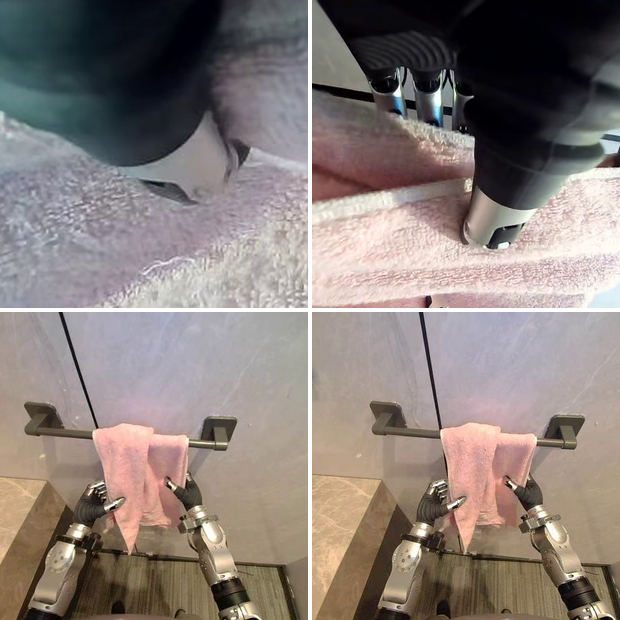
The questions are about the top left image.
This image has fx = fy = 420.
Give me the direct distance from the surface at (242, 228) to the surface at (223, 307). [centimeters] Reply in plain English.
A straight line from the surface at (242, 228) to the surface at (223, 307) would be 2.2 centimeters long.
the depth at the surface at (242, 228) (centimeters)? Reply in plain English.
The surface at (242, 228) has a depth from the camera of 11.3 centimeters.
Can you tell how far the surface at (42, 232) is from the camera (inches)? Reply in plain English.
From the lens, the surface at (42, 232) is about 4.9 inches away.
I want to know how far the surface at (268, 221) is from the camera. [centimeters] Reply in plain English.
Seen from the camera, the surface at (268, 221) lies at a depth of 11.1 centimeters.
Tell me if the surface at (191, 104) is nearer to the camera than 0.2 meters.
Yes
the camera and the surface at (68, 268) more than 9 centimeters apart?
Yes
